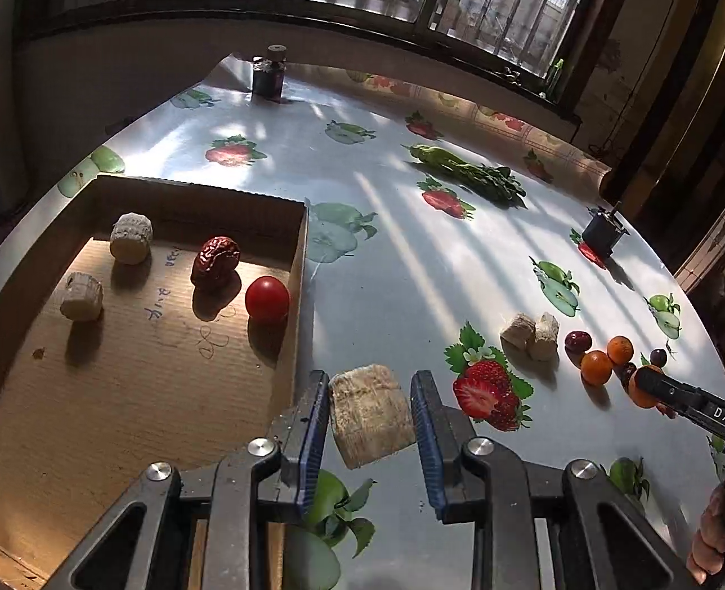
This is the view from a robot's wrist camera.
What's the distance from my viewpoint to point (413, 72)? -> 107.6 centimeters
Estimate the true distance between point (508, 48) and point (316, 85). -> 104.8 centimeters
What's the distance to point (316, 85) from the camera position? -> 58.6 centimeters
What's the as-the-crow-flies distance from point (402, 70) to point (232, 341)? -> 123.4 centimeters
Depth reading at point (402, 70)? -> 107.4 centimeters
